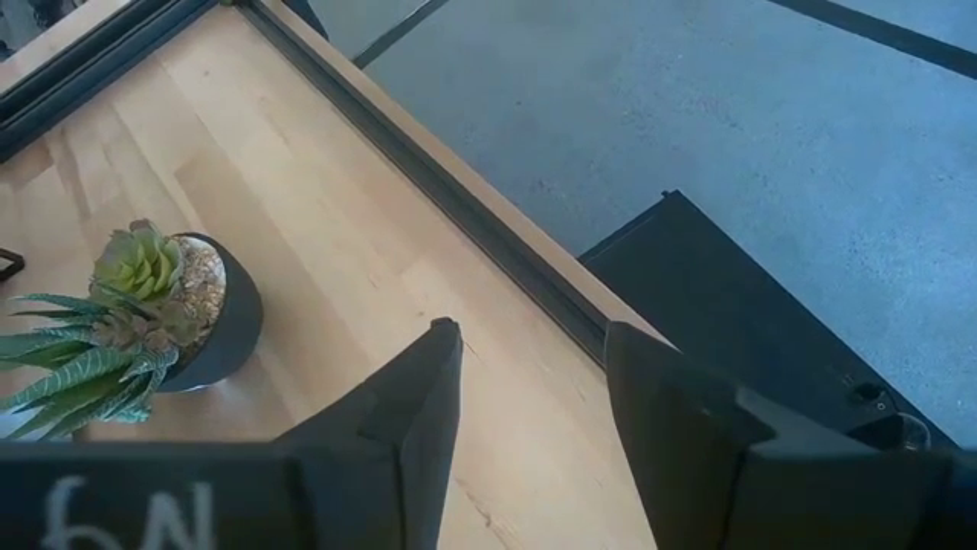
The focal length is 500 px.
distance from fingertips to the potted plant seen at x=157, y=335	24 cm.
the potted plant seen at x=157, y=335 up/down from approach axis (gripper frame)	7 cm down.
